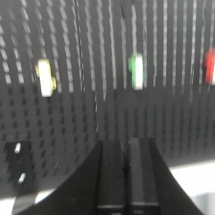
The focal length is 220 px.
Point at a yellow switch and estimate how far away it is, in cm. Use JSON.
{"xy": [45, 77], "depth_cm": 29.0}
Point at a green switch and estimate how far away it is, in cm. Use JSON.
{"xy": [137, 70], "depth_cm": 31.3}
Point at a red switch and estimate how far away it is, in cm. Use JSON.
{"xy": [213, 66], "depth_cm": 34.4}
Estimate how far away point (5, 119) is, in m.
0.30
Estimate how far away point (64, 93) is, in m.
0.31
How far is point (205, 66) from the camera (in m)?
0.35
